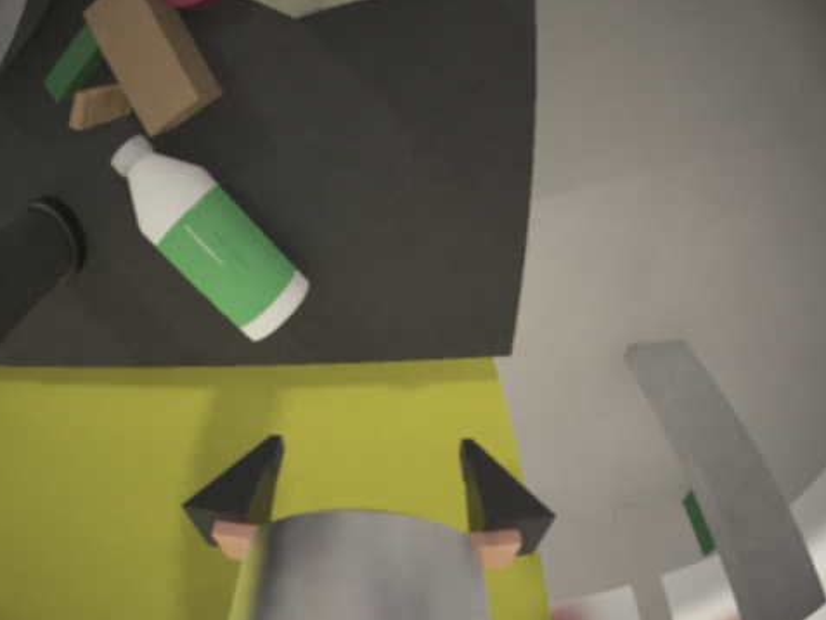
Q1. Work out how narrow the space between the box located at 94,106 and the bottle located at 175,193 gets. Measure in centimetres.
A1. 3

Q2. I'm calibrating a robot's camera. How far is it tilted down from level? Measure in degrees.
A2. 56

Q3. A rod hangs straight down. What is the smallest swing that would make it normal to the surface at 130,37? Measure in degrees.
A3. 0

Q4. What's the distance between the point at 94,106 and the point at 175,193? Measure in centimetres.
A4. 9

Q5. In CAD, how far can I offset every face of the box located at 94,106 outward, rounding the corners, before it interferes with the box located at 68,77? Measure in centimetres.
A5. 3

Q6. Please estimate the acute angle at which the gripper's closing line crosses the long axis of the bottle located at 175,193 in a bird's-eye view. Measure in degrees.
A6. 54

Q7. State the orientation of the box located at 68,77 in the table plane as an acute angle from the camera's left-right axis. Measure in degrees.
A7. 29

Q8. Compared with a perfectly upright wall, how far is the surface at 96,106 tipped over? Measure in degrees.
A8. 0

